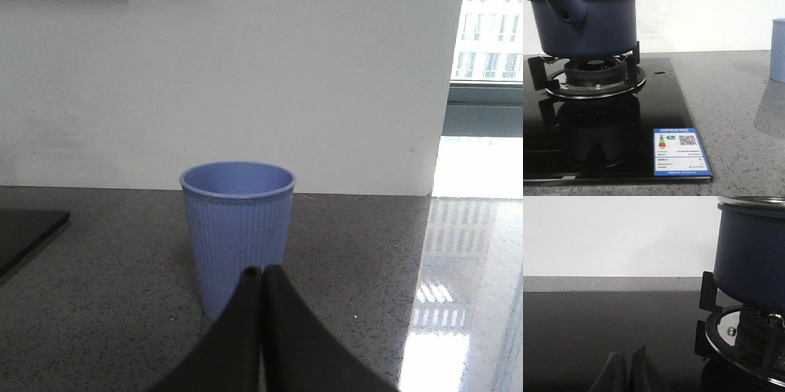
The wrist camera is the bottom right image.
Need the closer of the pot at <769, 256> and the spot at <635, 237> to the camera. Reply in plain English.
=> The pot at <769, 256> is in front.
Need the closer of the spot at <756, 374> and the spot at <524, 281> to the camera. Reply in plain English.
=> The spot at <756, 374> is in front.
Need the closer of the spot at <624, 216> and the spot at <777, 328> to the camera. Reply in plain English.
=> The spot at <777, 328> is in front.
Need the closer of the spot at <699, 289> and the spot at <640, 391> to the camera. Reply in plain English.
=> The spot at <640, 391> is in front.
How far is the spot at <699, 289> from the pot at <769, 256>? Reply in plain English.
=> I get 0.256 m.
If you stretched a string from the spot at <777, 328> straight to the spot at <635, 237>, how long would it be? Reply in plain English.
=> My estimate is 0.331 m.
